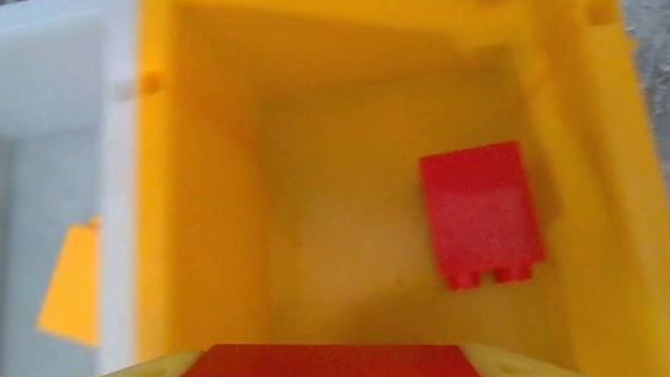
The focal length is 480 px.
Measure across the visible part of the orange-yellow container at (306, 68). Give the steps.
Physical size ≈ 12.0 cm
Edge pixels: (139, 150), (654, 154)
Apparent size = √((654 - 139)² + (154 - 150)²) = 515 px
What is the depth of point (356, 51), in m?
0.17
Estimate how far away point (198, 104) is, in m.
0.14
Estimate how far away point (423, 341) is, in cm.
17.2
